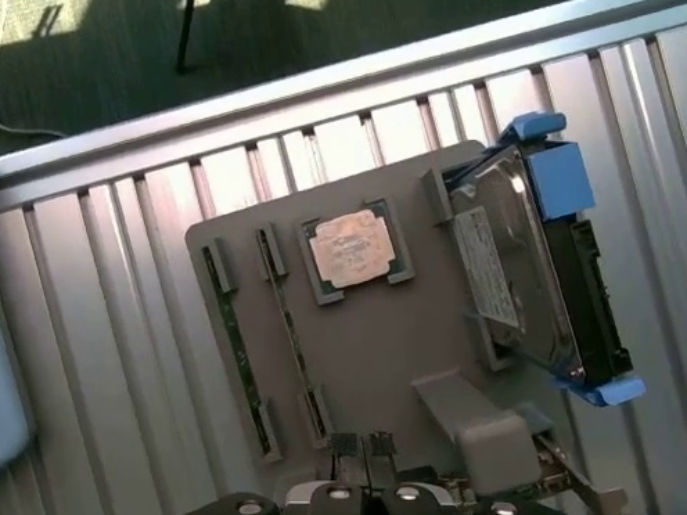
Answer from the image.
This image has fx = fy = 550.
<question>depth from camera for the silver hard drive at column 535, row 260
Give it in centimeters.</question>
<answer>Maybe 22.3 centimeters.</answer>
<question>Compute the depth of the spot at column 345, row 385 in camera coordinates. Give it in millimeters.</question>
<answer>Around 358 millimeters.</answer>
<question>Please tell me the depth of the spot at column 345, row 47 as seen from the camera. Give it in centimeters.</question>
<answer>Close to 118.7 centimeters.</answer>
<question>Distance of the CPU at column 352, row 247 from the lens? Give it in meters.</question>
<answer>About 0.346 meters.</answer>
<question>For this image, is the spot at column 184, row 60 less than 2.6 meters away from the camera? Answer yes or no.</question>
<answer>yes</answer>
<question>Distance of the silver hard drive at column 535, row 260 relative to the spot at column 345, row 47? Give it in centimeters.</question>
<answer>Around 106.9 centimeters, point to point.</answer>
